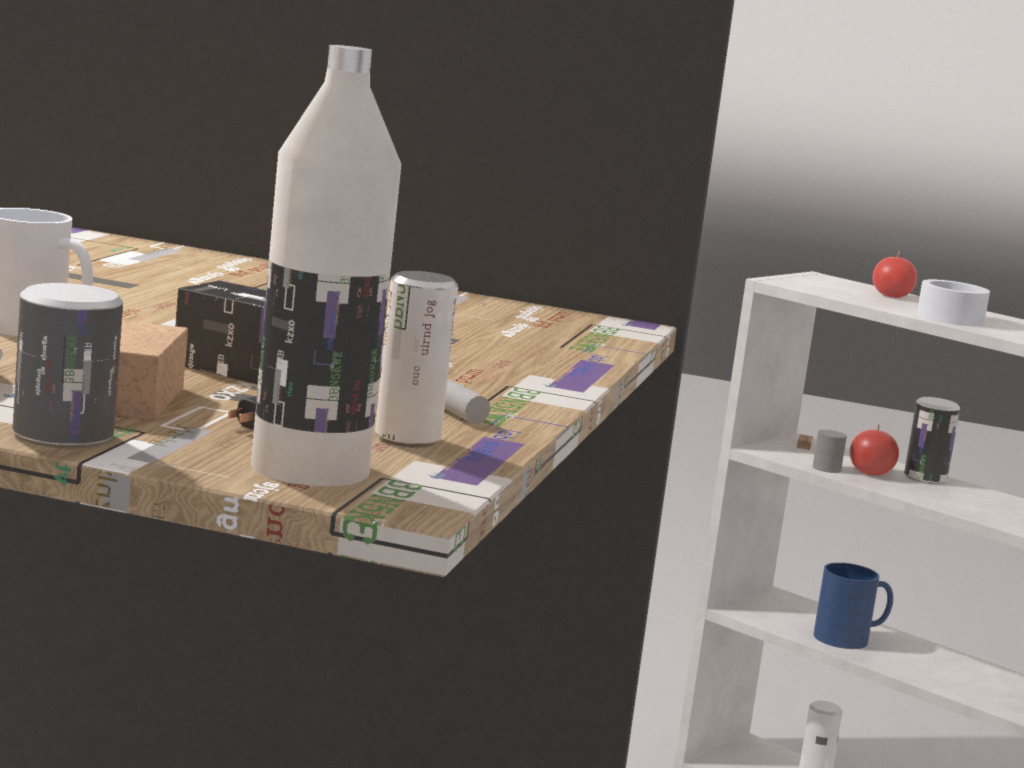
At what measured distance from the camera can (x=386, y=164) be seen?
4.281 feet

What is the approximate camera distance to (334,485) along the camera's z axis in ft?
4.411

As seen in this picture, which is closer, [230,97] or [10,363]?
[10,363]

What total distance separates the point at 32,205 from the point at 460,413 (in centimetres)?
93.5

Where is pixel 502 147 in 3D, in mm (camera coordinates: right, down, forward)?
(-11, -270, 2112)

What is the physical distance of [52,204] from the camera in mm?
2273

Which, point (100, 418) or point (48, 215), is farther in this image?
point (48, 215)

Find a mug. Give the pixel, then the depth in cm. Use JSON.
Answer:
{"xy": [34, 257], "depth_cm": 167.0}

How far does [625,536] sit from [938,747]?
131.9 cm

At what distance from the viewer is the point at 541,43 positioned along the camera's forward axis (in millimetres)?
2078

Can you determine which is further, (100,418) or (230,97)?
(230,97)

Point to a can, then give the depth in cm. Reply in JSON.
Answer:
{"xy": [416, 358], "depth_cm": 145.0}

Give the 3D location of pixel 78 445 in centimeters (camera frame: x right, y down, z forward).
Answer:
(-31.7, 4.5, 135.7)

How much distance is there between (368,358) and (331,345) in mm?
33

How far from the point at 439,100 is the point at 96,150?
440mm

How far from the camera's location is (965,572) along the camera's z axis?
425.6cm

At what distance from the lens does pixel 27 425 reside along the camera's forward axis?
135.3 cm

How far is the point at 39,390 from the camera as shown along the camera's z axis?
1.343 m

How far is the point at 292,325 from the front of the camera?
4.318 feet
